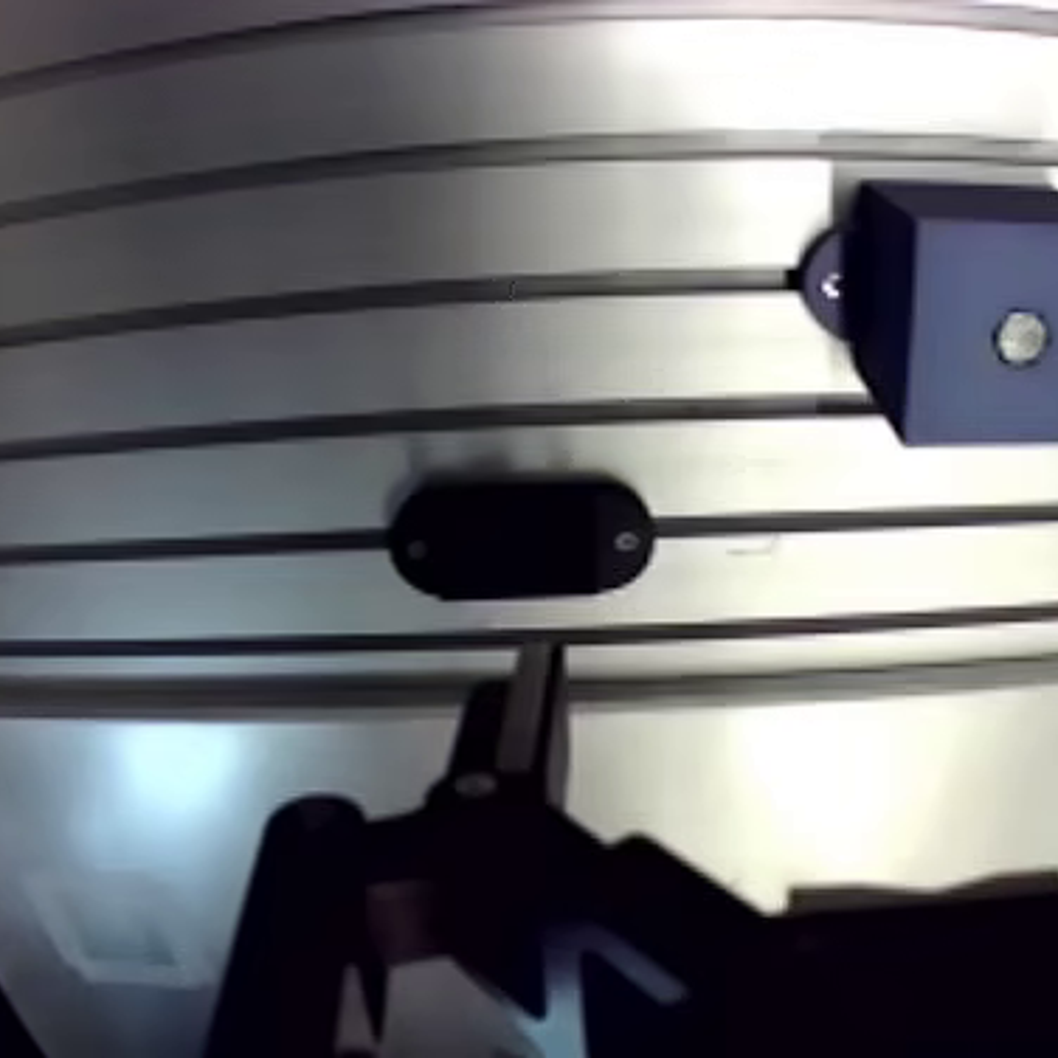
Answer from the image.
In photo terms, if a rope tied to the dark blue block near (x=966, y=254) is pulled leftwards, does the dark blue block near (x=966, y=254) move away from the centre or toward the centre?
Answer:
toward the centre
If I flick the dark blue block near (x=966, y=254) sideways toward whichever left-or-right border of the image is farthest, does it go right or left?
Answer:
left
